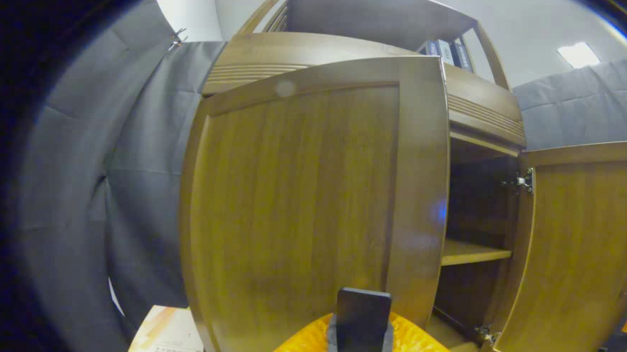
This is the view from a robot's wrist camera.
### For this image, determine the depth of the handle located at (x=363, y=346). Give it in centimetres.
8.8 cm.

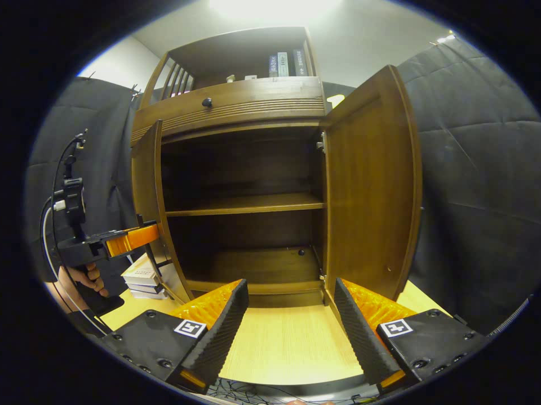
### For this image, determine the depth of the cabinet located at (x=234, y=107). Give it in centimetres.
36.8 cm.

